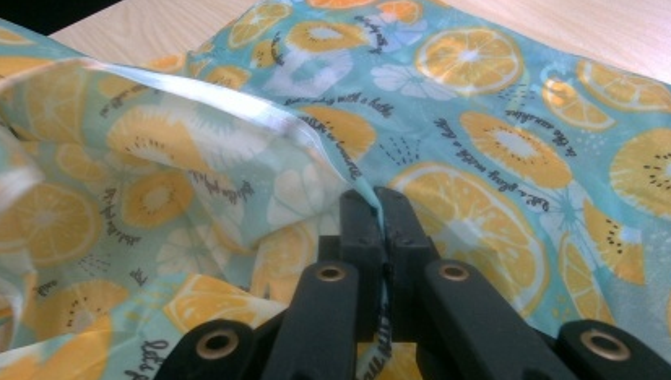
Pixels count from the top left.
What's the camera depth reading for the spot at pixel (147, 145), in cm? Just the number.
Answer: 14.6
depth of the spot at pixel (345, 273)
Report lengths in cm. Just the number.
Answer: 6.8
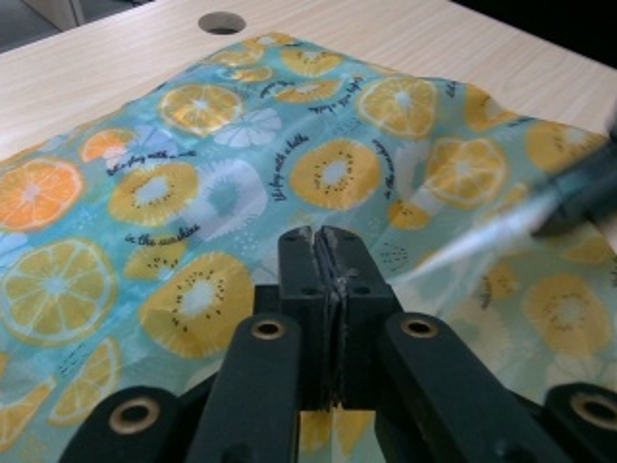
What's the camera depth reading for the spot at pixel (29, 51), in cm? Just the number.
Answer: 36.6
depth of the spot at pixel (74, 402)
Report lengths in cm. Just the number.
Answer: 15.7
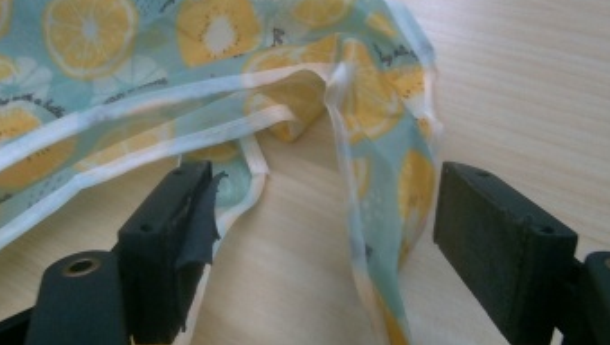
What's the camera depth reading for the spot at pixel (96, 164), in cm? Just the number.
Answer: 15.9
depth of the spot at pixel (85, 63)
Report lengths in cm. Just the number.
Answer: 20.6
